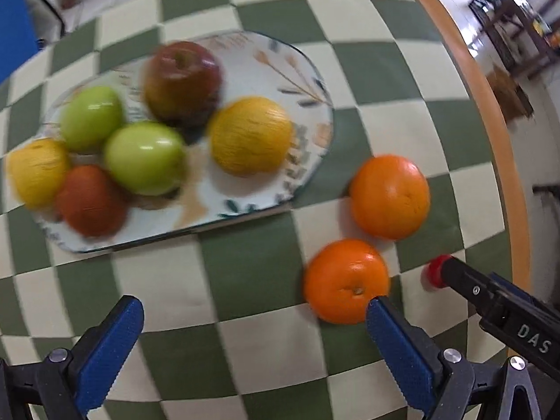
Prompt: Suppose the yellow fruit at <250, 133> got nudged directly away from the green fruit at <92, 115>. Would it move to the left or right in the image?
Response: right

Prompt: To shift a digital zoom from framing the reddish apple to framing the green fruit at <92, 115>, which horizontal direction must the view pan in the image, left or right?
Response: left

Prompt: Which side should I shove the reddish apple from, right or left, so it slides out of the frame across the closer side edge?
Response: right

